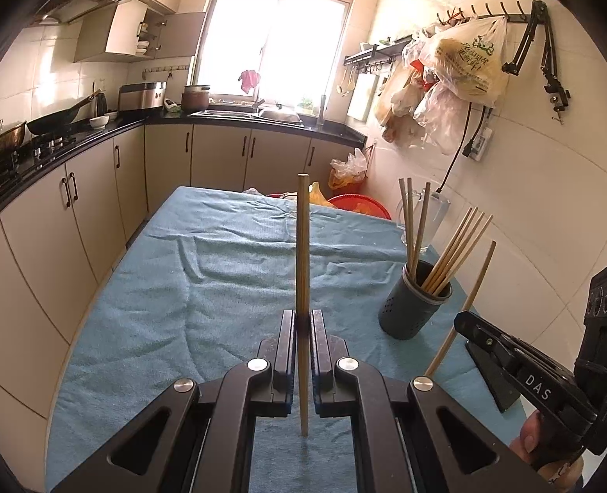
What's the camera depth reading for the surface at (366,170)?

Approximately 1343 mm.

If I'm looking through this camera, how far away is the surface at (175,393)?

Approximately 59 mm.

Can you tell how far the surface at (327,233) is from the camera?

Approximately 529 mm.

Measure the straight-line distance from the surface at (197,161) to the surface at (327,233).

Approximately 1221 mm.

In this picture, how far from the camera is the surface at (444,279)?

Approximately 306 mm.

Who's farther from the camera here, the surface at (197,161) or the surface at (144,379)?

The surface at (197,161).

Tell me the distance from the viewpoint to the surface at (377,399).

Approximately 60 mm.

